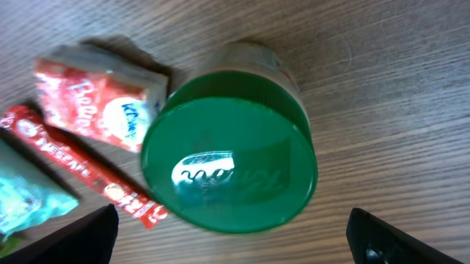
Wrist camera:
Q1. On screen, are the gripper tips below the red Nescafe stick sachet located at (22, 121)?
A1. Yes.

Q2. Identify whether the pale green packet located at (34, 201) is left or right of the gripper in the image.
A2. Left.

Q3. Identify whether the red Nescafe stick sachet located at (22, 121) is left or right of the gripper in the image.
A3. Left.

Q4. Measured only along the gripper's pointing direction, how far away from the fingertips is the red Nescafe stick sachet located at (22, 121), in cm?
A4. Around 9.8 cm.

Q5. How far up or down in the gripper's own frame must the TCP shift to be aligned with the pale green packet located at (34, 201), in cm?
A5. 7.8 cm down.

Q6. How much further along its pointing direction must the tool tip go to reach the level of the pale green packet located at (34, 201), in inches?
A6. Around 3.8 in.

